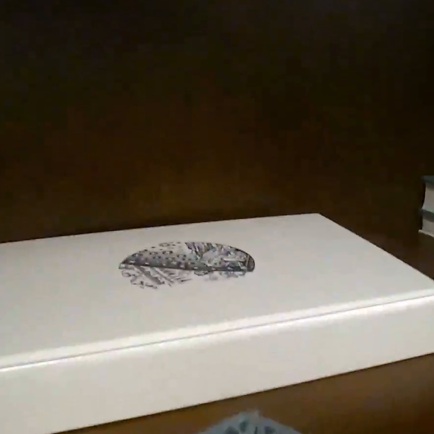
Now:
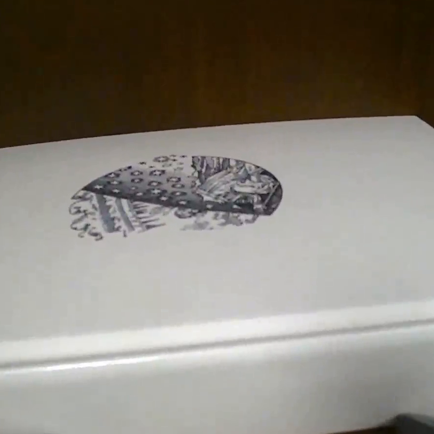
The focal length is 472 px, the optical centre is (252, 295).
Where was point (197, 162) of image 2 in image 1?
[190, 245]
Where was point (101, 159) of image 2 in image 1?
[121, 245]
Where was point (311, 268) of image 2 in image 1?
[286, 278]
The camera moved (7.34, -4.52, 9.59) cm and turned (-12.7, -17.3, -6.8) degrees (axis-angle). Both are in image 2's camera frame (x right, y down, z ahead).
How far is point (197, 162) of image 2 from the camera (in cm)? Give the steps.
Match in image 1: (190, 245)
Lens distortion: small
Without the rotation = (190, 245) rotated by (12.7, 17.3, 6.8) degrees = (348, 135)
Parallax in x = 348 - 197 = 151 px
Pixels from centre = 348 - 252 = 96 px
Depth = (focal length * move right - pixels from centre * move ahead) / parallax = (472 * 7.34 - 96 * 9.59) / 151 = (3464.48 - 920.64) / 151 = 2543.84 / 151 = 16.8 cm
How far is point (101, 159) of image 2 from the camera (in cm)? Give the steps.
Match in image 1: (121, 245)
Lens distortion: small
Without the rotation = (121, 245) rotated by (12.7, 17.3, 6.8) degrees = (277, 131)
Parallax in x = 277 - 101 = 176 px
Pixels from centre = 277 - 252 = 25 px
Depth = (focal length * move right - pixels from centre * move ahead) / parallax = (472 * 7.34 - 25 * 9.59) / 176 = (3464.48 - 239.75) / 176 = 3224.73 / 176 = 18.3 cm
